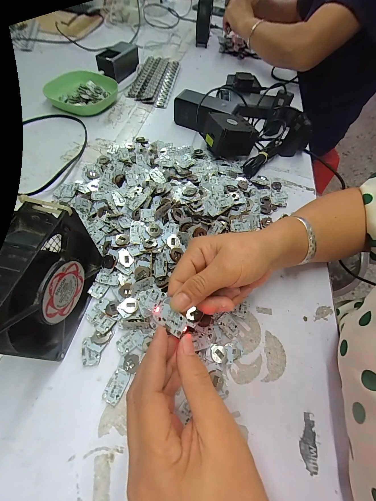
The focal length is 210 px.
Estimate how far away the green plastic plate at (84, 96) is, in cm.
49.1
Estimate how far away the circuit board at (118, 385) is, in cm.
21.3
